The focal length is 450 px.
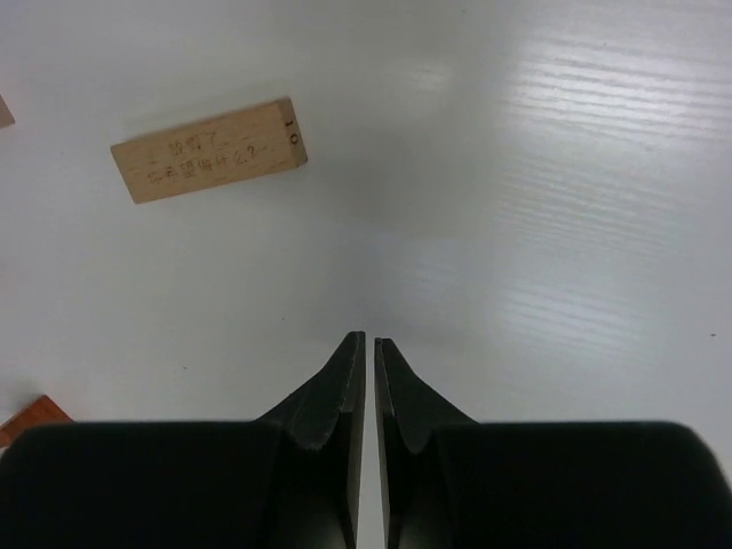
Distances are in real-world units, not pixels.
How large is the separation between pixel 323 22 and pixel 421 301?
114mm

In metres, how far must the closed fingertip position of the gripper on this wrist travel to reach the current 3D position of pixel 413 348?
0.063

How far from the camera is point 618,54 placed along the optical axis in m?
0.144

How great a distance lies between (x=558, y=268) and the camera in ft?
0.584

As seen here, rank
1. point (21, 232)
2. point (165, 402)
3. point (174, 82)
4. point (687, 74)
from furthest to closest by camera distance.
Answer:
point (165, 402) → point (21, 232) → point (174, 82) → point (687, 74)

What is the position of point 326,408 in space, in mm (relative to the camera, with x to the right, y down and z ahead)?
(-9, 24, 85)

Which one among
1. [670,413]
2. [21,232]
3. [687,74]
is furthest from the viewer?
[21,232]

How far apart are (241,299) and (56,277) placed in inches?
4.03

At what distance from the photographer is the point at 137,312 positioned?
0.754 feet

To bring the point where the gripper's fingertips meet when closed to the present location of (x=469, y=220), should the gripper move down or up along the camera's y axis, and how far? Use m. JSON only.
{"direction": "up", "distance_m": 0.045}

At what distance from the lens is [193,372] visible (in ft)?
0.789

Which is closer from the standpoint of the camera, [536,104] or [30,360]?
[536,104]

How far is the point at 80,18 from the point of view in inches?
6.70

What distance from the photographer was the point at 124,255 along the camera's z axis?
0.706 ft

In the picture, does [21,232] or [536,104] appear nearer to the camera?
[536,104]

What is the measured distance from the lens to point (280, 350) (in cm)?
22.3

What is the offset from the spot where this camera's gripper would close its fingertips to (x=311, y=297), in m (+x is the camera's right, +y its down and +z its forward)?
(-0.026, -0.013, 0.057)

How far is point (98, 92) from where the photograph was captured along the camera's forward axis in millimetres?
182

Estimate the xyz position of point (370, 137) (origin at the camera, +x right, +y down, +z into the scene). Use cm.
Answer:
(-0.2, -5.4, 17.0)

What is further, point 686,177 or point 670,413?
point 670,413

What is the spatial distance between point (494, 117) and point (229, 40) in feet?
0.330

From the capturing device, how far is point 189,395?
0.249 meters

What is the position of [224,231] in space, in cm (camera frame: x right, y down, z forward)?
(-6.6, -2.1, 19.9)

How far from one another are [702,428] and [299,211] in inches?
7.89

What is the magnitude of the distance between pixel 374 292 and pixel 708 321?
0.134m

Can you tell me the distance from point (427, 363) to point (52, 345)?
0.212 metres

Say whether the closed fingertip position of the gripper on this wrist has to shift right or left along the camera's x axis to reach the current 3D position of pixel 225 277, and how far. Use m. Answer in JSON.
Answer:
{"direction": "left", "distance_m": 0.066}
